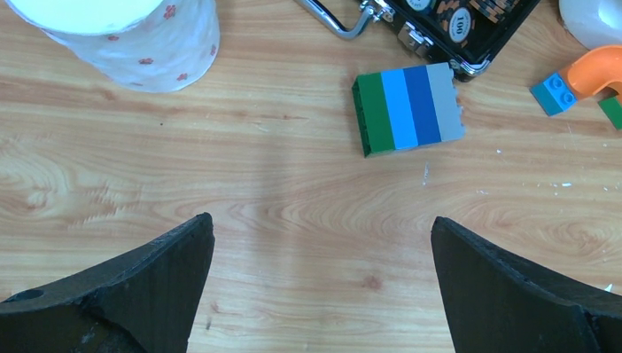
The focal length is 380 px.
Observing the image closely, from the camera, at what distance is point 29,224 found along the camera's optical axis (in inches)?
12.33

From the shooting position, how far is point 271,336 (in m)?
0.314

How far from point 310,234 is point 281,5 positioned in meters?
0.201

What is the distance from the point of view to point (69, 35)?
21.9 centimetres

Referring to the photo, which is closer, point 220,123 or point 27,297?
point 27,297

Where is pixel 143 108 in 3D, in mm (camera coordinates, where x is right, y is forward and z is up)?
(-140, 325, 57)

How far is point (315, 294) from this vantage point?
1.045 ft

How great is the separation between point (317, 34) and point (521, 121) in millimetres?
200

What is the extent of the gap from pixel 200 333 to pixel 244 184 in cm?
12.5

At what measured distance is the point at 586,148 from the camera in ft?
1.114

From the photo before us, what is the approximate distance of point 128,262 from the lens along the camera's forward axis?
9.7cm

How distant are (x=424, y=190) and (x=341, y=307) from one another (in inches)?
4.82

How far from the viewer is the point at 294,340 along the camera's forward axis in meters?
0.315

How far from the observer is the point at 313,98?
332mm

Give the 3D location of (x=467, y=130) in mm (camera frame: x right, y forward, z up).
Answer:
(139, 336, 41)

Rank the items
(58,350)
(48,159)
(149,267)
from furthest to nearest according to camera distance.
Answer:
(48,159)
(149,267)
(58,350)

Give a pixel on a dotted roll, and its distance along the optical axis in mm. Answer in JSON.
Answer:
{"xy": [111, 17], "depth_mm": 216}

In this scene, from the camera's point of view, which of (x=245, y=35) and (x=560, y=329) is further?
(x=245, y=35)
